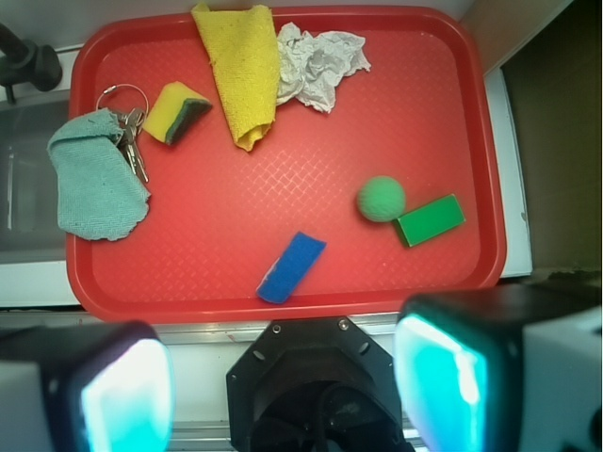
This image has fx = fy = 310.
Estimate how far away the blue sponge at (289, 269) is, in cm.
28.2
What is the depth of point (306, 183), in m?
0.310
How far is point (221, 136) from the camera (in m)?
0.313
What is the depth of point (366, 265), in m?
0.304
